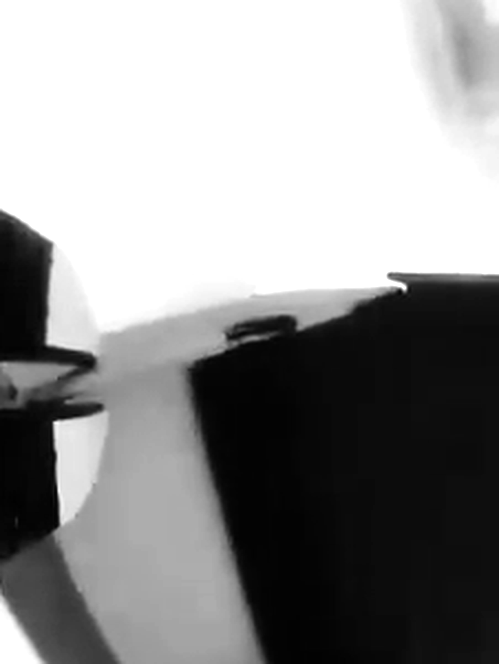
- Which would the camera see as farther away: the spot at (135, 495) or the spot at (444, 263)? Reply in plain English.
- It's the spot at (444, 263).
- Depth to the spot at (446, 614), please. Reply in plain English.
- Somewhere near 0.188 metres.
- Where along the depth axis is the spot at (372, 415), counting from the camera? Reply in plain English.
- The depth is 0.203 metres.
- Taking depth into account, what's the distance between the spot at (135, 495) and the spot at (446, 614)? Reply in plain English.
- Somewhere around 0.166 metres.
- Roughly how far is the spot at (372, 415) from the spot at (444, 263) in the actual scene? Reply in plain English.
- Looks like 0.228 metres.
